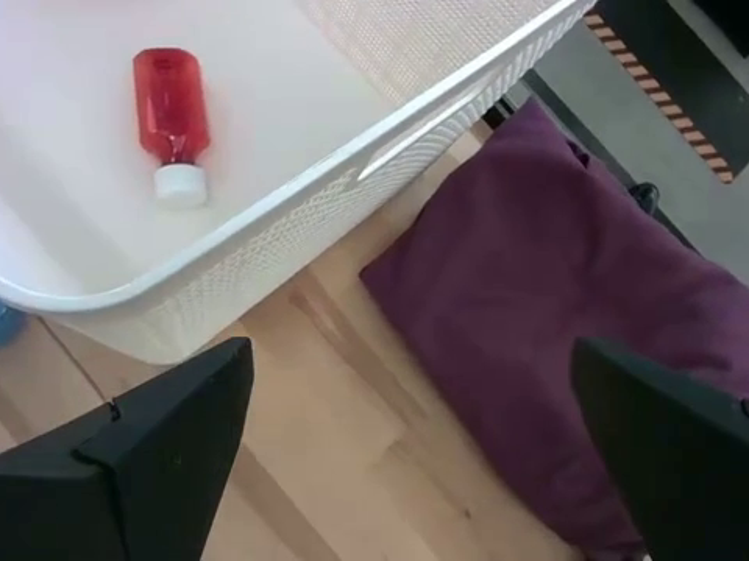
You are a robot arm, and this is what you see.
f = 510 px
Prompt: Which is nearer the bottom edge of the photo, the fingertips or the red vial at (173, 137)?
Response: the fingertips

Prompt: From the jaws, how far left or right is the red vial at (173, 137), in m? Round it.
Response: 0.14 m to the left

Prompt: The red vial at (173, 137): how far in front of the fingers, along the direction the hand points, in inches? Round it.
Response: 9 in

